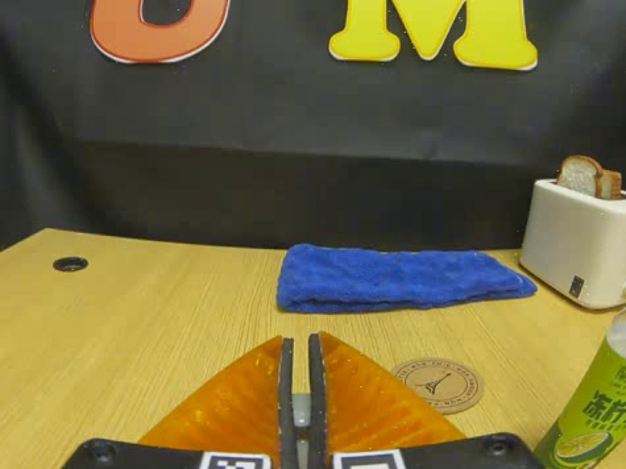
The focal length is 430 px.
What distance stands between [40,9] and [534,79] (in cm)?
90.1

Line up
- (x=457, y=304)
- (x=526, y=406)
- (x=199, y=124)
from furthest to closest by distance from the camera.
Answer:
(x=199, y=124)
(x=457, y=304)
(x=526, y=406)

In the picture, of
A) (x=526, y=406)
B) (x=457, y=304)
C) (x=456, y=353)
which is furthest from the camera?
(x=457, y=304)

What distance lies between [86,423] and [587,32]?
860 millimetres

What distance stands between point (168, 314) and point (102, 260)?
0.647 feet

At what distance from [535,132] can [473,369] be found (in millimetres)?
430

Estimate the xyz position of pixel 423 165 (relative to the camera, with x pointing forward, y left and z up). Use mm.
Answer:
(606, -166, 113)

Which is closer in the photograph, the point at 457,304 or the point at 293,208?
the point at 457,304

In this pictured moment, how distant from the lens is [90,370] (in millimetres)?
326

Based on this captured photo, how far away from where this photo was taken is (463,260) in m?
0.55

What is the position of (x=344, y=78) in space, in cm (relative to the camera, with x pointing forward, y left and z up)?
(58.5, -4.9, 26.1)

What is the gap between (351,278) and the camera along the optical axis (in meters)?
0.51

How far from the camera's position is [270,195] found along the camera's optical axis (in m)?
0.64

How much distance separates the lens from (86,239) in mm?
634

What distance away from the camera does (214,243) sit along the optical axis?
67.6cm

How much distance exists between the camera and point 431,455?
0.08m

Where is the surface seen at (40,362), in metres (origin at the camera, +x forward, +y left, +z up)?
(0.317, 0.246, -0.148)

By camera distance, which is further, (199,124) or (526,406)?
(199,124)

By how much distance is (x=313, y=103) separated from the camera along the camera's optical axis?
0.60m

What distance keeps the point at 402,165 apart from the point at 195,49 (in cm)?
38.7

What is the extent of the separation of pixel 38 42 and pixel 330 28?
54.4 centimetres

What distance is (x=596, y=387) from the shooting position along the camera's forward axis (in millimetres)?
181
